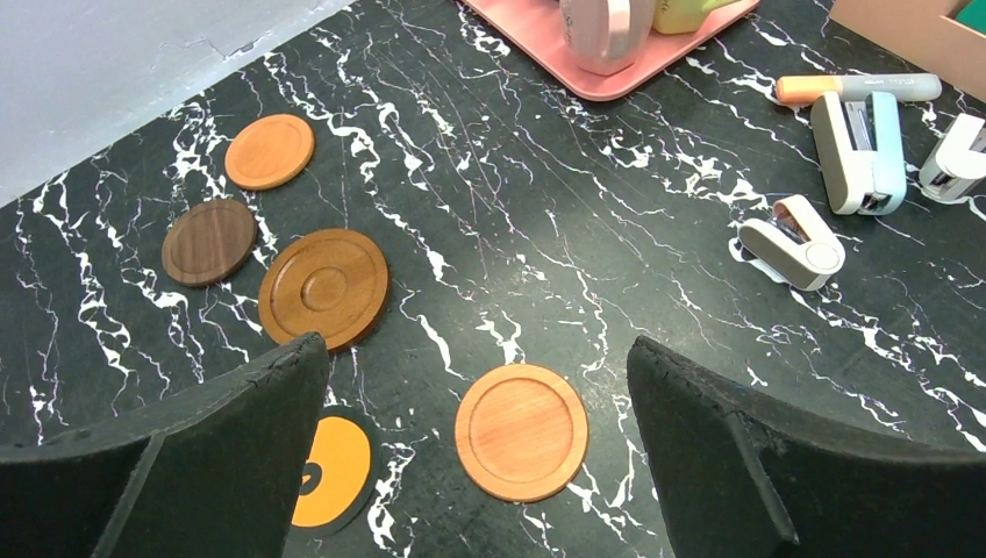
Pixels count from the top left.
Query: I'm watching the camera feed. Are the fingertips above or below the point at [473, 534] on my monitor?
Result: above
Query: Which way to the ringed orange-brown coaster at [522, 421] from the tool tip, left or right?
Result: right
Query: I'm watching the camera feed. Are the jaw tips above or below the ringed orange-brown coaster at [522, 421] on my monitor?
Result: above
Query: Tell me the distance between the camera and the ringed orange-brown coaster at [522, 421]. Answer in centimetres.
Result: ~33.8 centimeters
